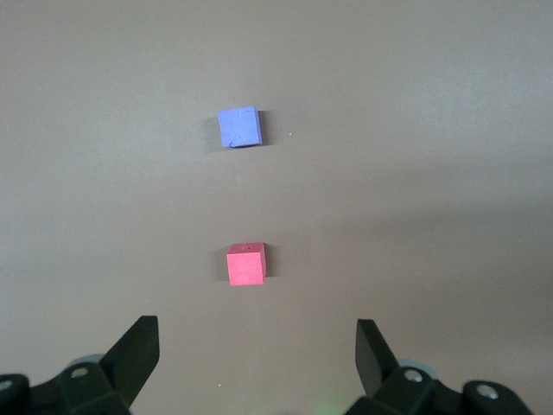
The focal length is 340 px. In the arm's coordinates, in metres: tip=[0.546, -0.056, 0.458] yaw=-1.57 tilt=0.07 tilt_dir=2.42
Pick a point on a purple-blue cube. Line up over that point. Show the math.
Purple-blue cube: pixel (238, 123)
Going straight down, the gripper lands at: (285, 209)
Offset right in the image ≈ -0.072 m
Offset up in the image ≈ 0.151 m
Image right, in the arm's axes = (cos(yaw), sin(yaw)) = (cos(-1.57), sin(-1.57)) = (0.001, -1.000)
Image up, in the arm's axes = (-sin(yaw), cos(yaw)) = (1.000, 0.001)
Move = offset right × image right + offset up × image up = -0.072 × (0.001, -1.000) + 0.151 × (1.000, 0.001) = (0.151, 0.072) m
New position = tip + move = (0.546, -0.056) + (0.151, 0.072) = (0.697, 0.016) m
Length of the move = √(0.151² + 0.072²) = 0.167 m
Already lined up (within 0.02 m)? 0.167 ≥ 0.02, so no
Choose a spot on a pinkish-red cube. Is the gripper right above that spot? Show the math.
Pinkish-red cube: pixel (244, 257)
Going straight down, the gripper lands at: (285, 209)
Offset right in the image ≈ -0.071 m
Offset up in the image ≈ -0.075 m
Image right, in the arm's axes = (cos(yaw), sin(yaw)) = (cos(-1.57), sin(-1.57)) = (0.001, -1.000)
Image up, in the arm's axes = (-sin(yaw), cos(yaw)) = (1.000, 0.001)
Move = offset right × image right + offset up × image up = -0.071 × (0.001, -1.000) + (-0.075) × (1.000, 0.001) = (-0.075, 0.071) m
New position = tip + move = (0.546, -0.056) + (-0.075, 0.071) = (0.471, 0.015) m
Length of the move = √((-0.075)² + 0.071²) = 0.103 m
Lined up (within 0.02 m)? 0.103 ≥ 0.02, so no
